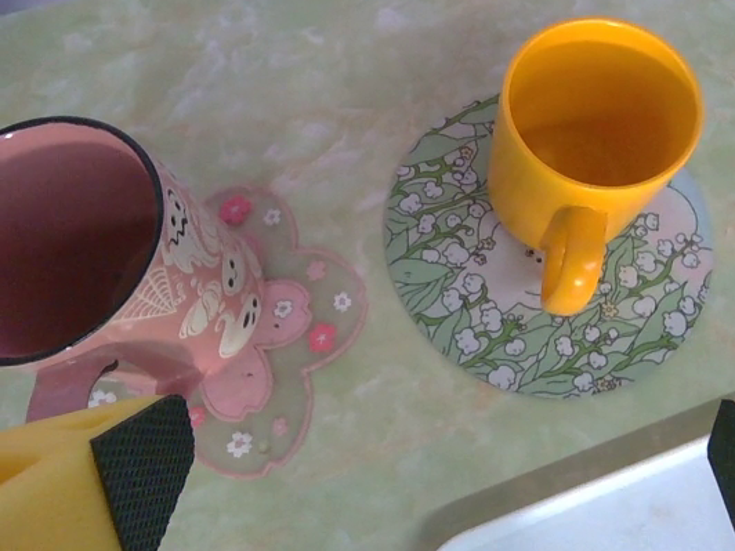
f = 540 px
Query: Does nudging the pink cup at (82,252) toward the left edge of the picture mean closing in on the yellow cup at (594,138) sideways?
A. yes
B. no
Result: B. no
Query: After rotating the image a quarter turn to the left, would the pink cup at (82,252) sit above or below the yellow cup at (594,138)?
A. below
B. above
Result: A. below
